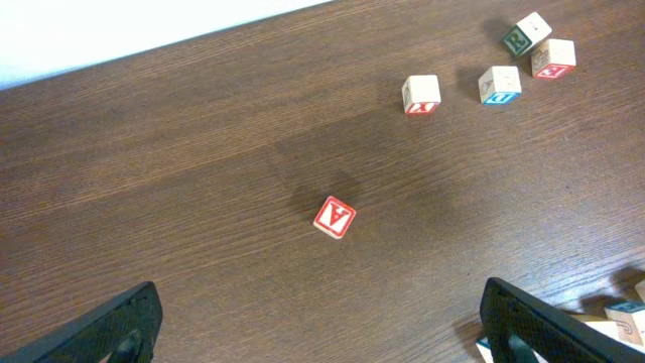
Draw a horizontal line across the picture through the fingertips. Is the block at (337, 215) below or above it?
Above
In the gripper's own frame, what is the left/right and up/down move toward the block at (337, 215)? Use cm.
right 1.3 and down 9.2
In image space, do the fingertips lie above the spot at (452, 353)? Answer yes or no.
Yes
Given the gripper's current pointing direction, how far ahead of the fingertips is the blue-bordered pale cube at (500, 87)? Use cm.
29.0
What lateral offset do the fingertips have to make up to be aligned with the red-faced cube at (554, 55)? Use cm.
right 25.8
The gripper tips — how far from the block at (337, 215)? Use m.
0.216
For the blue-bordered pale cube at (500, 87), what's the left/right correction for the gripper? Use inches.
right 7.5
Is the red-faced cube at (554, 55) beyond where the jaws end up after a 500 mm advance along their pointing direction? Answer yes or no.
No
